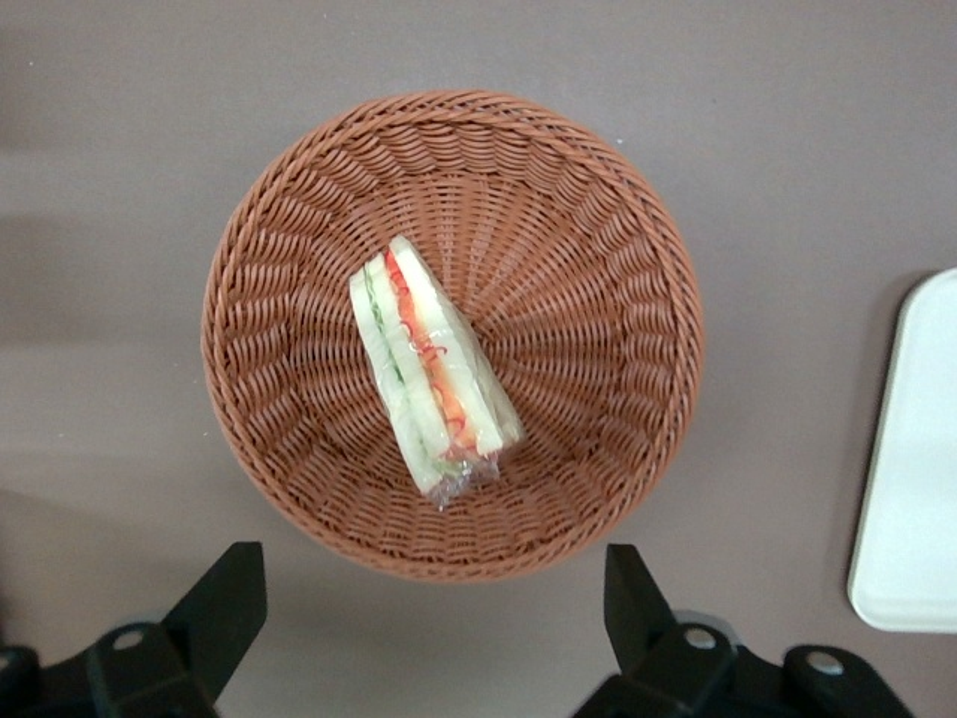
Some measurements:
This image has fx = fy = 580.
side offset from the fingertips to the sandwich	left by 13 millimetres
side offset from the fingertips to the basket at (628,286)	right by 103 millimetres
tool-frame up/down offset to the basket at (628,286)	up by 68 millimetres
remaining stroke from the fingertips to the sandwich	136 millimetres
